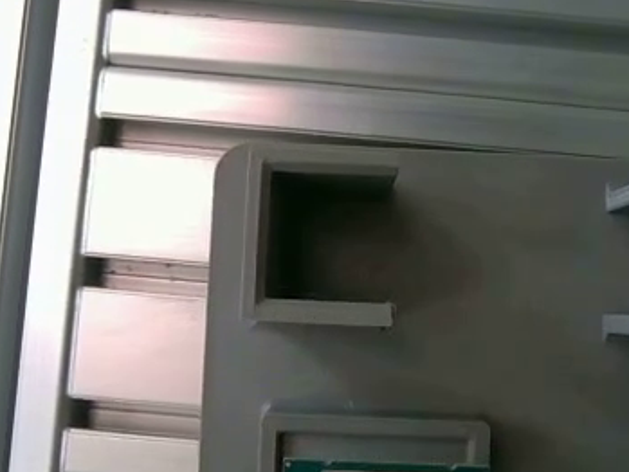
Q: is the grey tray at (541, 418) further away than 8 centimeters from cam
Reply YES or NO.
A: YES
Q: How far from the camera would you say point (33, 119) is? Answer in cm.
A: 21.0 centimeters
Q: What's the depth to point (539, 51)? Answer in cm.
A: 20.6 centimeters
